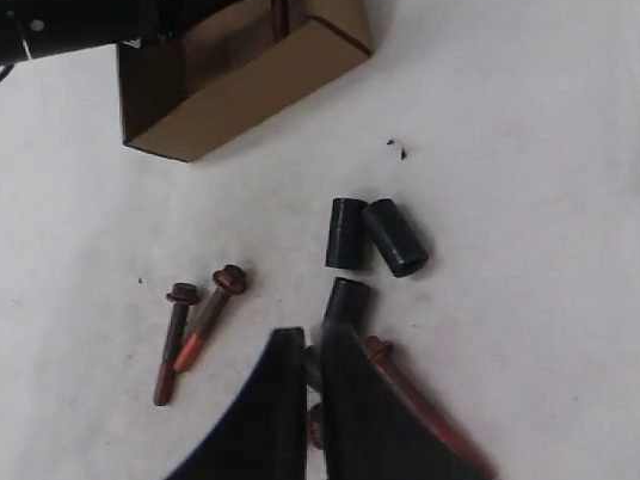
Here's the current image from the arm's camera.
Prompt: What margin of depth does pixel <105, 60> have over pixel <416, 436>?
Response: 348 mm

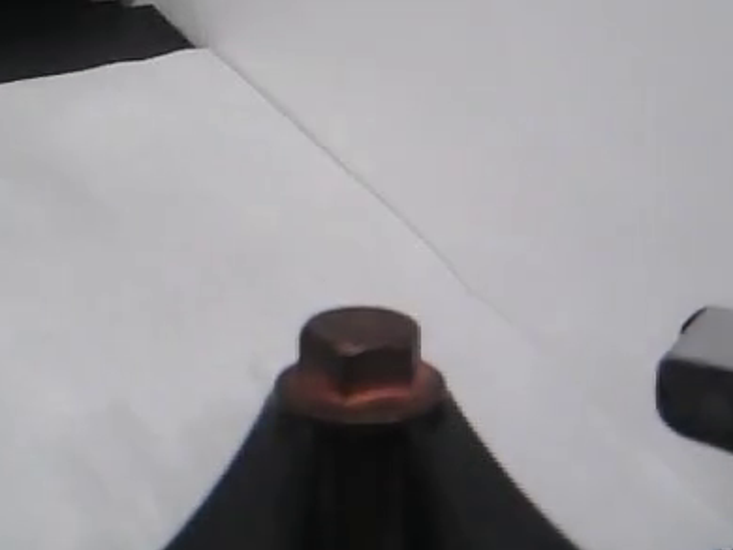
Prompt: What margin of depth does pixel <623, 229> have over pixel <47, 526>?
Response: 232 mm

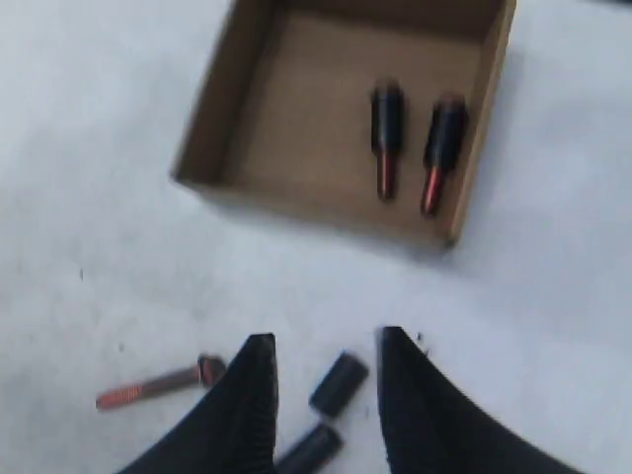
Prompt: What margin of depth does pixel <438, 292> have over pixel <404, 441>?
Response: 184 mm

